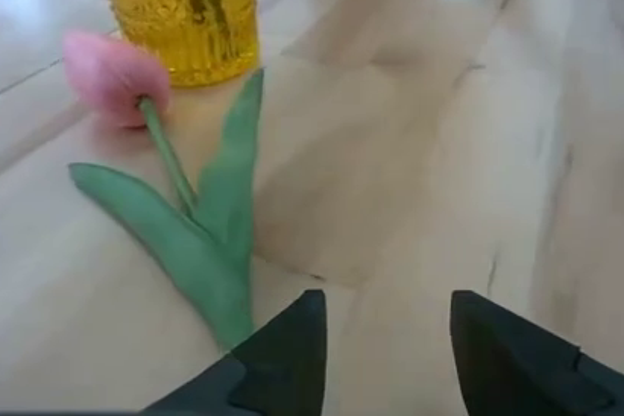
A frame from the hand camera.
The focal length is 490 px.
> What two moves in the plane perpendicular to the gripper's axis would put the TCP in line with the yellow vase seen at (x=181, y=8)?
left: 7.7 centimeters, up: 7.0 centimeters
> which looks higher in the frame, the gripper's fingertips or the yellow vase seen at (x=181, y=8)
the yellow vase seen at (x=181, y=8)
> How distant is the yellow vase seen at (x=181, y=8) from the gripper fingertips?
15.7 centimeters
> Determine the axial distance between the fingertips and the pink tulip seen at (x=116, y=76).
8.7 centimeters
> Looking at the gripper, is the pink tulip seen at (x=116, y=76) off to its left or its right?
left
